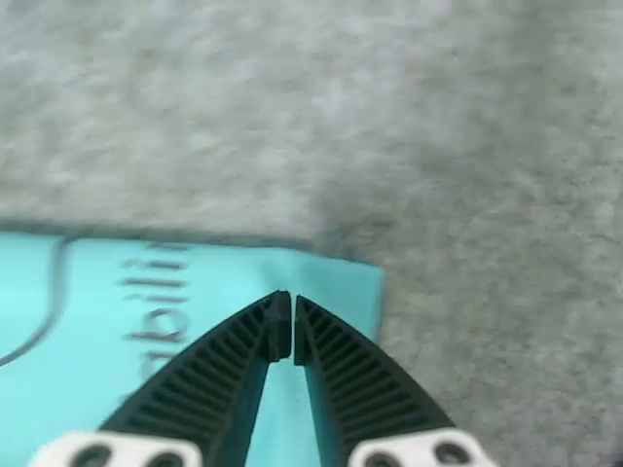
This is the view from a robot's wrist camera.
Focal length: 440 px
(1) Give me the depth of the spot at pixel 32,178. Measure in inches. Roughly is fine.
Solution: 6 in
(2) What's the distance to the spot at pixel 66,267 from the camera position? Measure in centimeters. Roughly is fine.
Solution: 14 cm
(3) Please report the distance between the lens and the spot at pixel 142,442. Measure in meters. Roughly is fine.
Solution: 0.07 m
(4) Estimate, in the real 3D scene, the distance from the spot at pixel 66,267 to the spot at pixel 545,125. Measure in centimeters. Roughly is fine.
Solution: 16 cm
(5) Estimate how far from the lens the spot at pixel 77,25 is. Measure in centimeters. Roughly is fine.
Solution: 13 cm
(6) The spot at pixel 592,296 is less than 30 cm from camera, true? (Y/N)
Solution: Y
